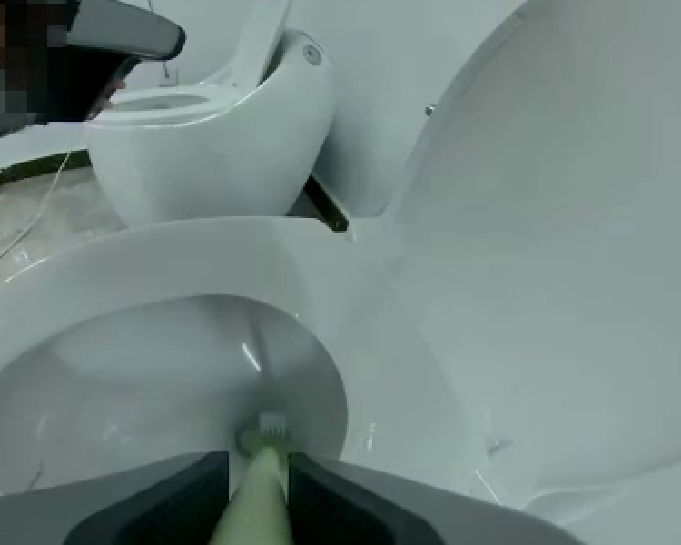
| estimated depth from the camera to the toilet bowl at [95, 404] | 9 in |
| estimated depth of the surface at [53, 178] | 33 in |
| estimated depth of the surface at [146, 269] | 8 in |
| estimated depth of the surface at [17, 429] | 4 in |
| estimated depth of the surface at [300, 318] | 10 in |
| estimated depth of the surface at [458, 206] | 11 in |
